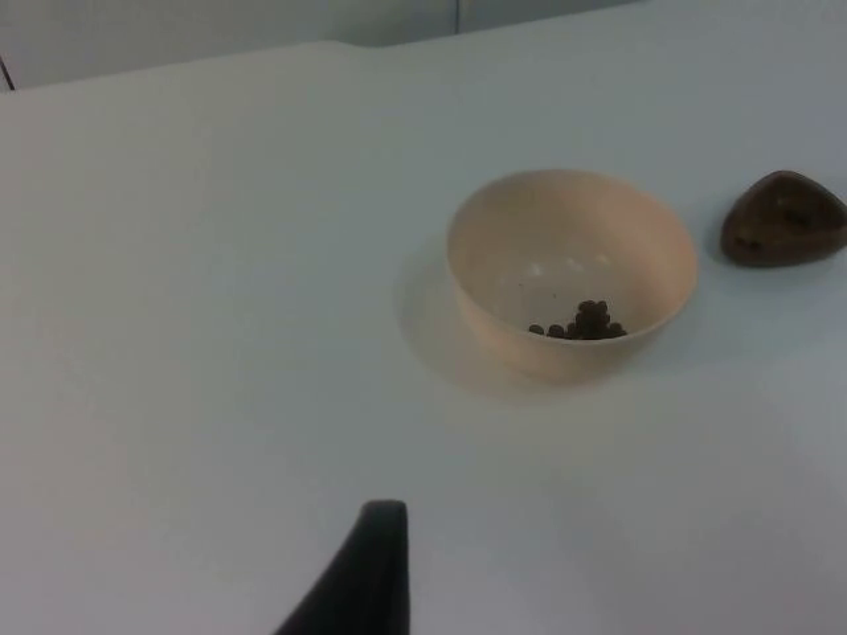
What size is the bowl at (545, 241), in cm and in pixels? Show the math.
Actual span: about 14.3 cm
Edge pixels: (469, 326), (664, 204)
Span in pixels = sqrt((664 - 469)^2 + (326 - 204)^2) = 230 px
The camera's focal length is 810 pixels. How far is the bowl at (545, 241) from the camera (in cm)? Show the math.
Depth = focal length * actual span / span in pixels = 810 * 14.3 / 230 = 50.4 cm
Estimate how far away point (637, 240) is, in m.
0.52
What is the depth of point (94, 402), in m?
0.48
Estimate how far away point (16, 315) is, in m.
0.52
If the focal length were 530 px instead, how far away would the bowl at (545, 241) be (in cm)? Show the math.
Depth = focal length * actual span / span in pixels = 530 * 14.3 / 230 = 33.0 cm
